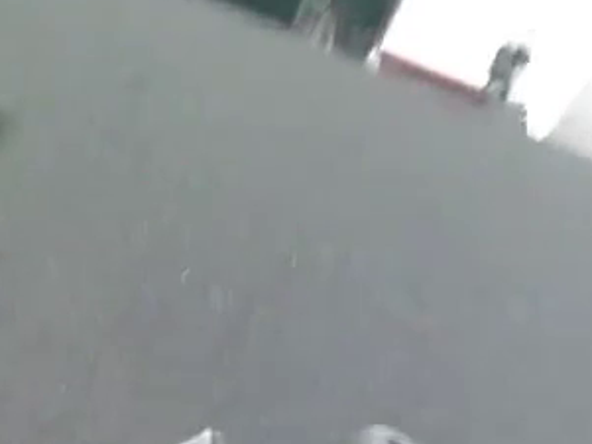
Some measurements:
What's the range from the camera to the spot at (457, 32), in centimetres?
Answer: 141cm
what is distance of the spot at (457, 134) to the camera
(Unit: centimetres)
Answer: 46cm
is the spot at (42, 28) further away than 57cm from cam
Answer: no
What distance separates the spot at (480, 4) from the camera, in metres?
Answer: 1.37m
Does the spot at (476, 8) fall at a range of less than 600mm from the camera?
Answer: no
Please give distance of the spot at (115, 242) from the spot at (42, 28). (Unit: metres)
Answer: 0.13m
